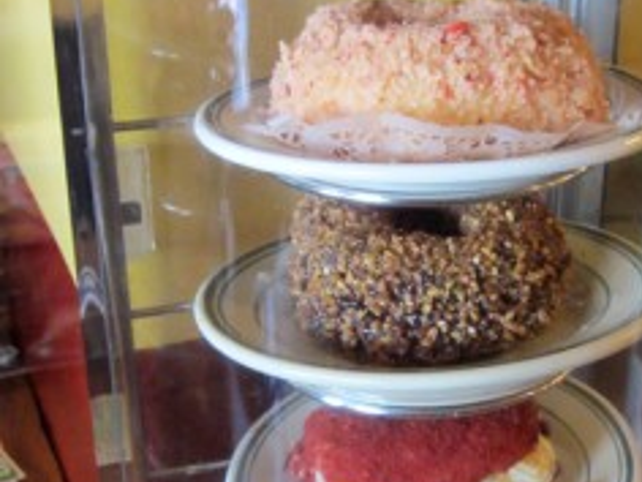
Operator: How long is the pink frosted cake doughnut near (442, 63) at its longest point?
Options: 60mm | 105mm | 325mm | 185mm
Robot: 105mm
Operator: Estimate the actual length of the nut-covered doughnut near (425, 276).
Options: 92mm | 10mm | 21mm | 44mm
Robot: 92mm
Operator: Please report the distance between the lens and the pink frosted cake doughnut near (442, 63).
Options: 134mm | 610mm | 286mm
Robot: 610mm
